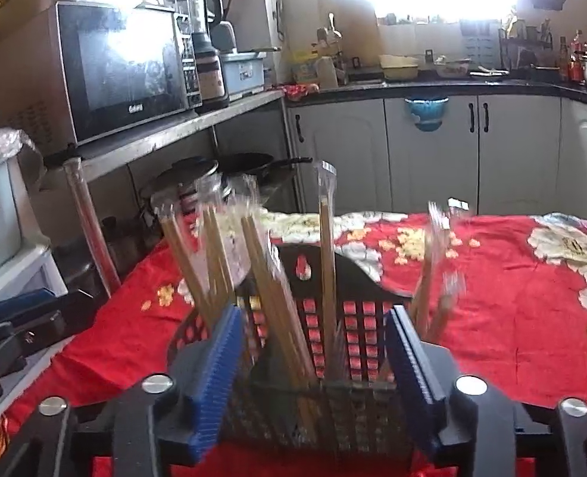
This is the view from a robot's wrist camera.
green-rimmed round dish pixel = Not in the image
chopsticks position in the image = (326, 262)
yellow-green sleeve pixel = Can't see any yellow-green sleeve
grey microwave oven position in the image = (109, 72)
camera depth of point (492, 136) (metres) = 1.371
